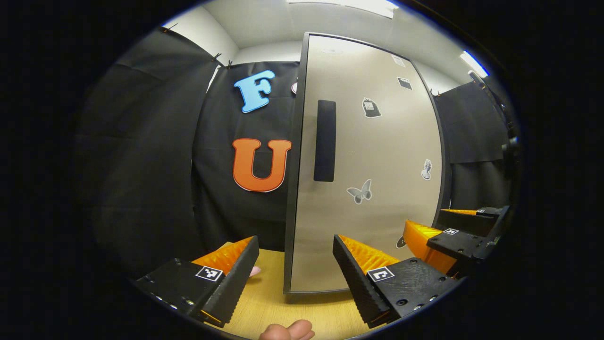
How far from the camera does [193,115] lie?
617mm

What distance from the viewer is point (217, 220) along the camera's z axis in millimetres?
685

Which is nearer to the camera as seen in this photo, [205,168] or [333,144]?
[333,144]

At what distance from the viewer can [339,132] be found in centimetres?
24.0

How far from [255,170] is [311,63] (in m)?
0.55

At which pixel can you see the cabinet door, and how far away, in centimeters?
(373, 189), 24.1 centimeters

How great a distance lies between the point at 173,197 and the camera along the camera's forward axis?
0.54m

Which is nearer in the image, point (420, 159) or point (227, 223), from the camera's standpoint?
point (420, 159)

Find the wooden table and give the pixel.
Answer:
(269, 307)

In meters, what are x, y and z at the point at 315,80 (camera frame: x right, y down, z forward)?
(0.030, -0.204, 0.243)

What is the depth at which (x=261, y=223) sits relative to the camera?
66.0 centimetres

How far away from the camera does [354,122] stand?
0.24 m

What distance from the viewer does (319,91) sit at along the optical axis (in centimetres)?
24.2

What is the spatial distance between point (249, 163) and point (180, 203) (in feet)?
1.48

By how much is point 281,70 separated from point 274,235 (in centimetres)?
108.3

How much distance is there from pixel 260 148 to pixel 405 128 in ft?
1.99

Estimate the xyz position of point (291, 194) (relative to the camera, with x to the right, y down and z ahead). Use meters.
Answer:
(-0.014, 0.042, 0.239)

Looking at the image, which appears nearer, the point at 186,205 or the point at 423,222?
the point at 423,222

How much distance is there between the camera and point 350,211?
24.0 centimetres
